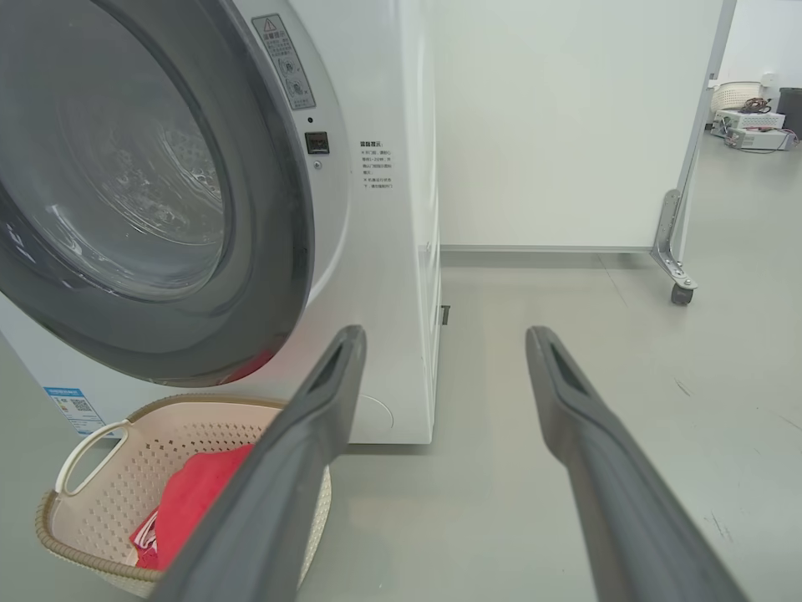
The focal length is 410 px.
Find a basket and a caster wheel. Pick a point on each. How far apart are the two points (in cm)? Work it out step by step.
Basket: at (89, 517), depth ≈ 44.0 cm
Caster wheel: at (680, 293), depth ≈ 92.9 cm
Difference across the image ≈ 98.3 cm
Depth difference = 92.9 - 44.0 = 48.9 cm
Distance = √(difference across the image² + depth difference²) = √(98.3² + 48.9²) = 109.8 cm
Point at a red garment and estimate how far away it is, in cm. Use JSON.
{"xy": [197, 483], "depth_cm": 47.3}
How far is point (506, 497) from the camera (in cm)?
55.2
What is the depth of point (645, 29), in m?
0.779
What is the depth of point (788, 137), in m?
2.205
